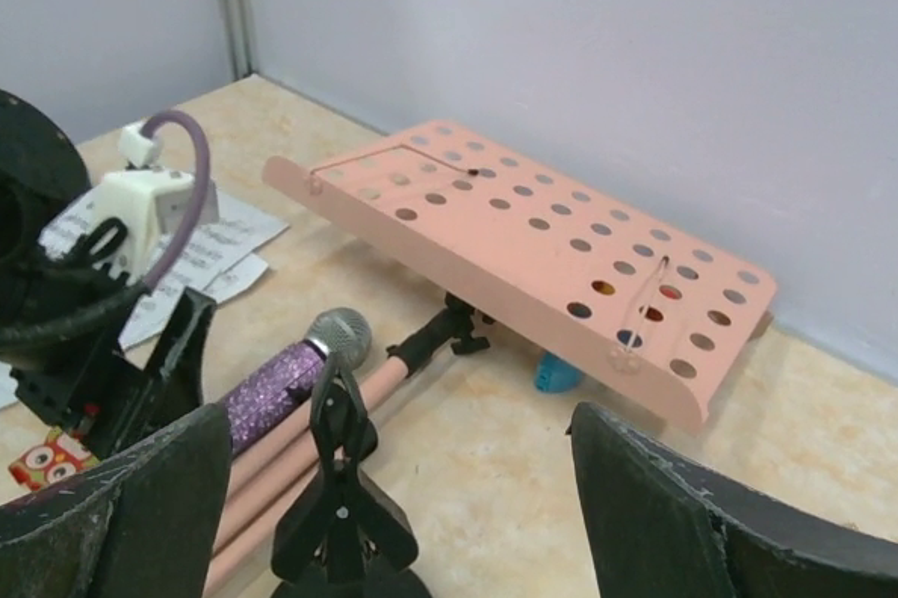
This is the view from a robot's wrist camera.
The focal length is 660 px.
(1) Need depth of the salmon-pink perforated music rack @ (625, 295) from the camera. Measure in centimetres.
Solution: 52.9 cm
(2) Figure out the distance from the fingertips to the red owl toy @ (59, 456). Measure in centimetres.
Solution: 39.6 cm
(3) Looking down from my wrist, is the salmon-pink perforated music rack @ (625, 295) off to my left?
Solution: No
